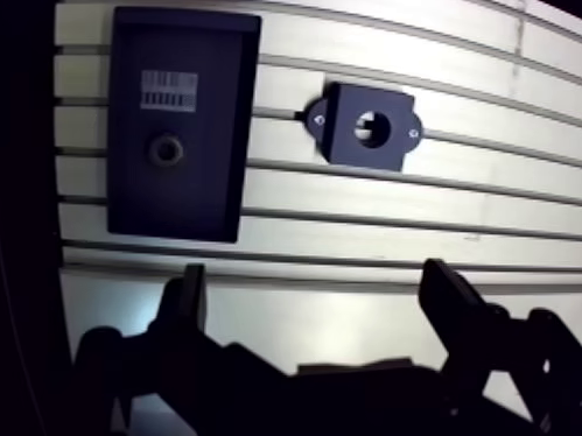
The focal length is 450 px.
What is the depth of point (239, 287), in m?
0.470
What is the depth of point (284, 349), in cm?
50.7
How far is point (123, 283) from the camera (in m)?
0.460
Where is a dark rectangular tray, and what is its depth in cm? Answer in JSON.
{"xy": [177, 202], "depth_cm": 43.1}
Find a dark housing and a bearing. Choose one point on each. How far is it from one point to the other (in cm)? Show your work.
Dark housing: at (342, 129), depth ~ 39.0 cm
Bearing: at (167, 149), depth ~ 40.8 cm
Offset in the image plane ~ 16.0 cm
Depth offset = 40.8 - 39.0 = 1.8 cm
Total distance = sqrt(offset in the image plane**2 + depth offset**2) = sqrt(16.0**2 + 1.8**2) = 16.1 cm
